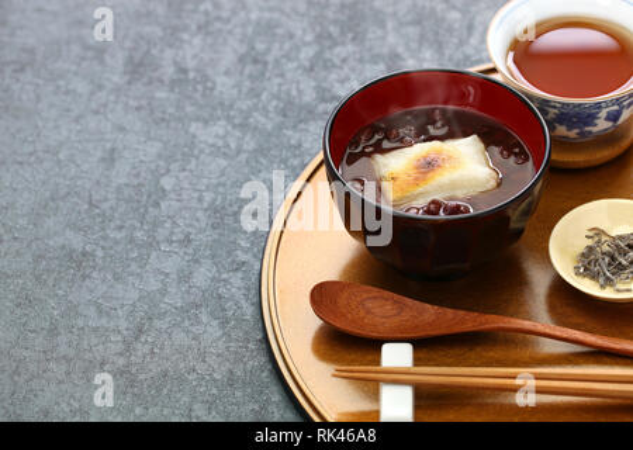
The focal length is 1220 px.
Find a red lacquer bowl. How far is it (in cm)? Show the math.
Position in the image: (422, 229)
Endpoints: (433, 69), (433, 277)
Apparent span = 277 - 69 = 208 px
True span ≈ 10.5 cm
Distance from the camera = focal length × true span / apparent span = 1220 × 10.5 / 208 = 61.6 cm
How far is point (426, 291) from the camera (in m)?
0.638
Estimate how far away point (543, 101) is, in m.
0.652
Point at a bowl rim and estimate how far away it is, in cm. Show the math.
Position in the image: (440, 218)
Endpoints: (325, 139), (550, 153)
Apparent span = √((550 - 325)² + (153 - 139)²) = 225 px
True span ≈ 11.1 cm
Distance from the camera = focal length × true span / apparent span = 1220 × 11.1 / 225 = 60.2 cm
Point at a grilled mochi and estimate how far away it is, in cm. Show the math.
Position in the image: (435, 172)
Endpoints: (379, 177), (495, 169)
Apparent span = √((495 - 379)² + (177 - 169)²) = 116 px
True span ≈ 6.0 cm
Distance from the camera = focal length × true span / apparent span = 1220 × 6.0 / 116 = 63.1 cm
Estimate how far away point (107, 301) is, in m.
0.741
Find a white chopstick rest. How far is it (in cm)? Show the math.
Position in the image: (397, 391)
Endpoints: (395, 421), (397, 342)
Apparent span = √((397 - 395)² + (421 - 342)²) = 79 px
True span ≈ 3.8 cm
Distance from the camera = focal length × true span / apparent span = 1220 × 3.8 / 79 = 58.7 cm
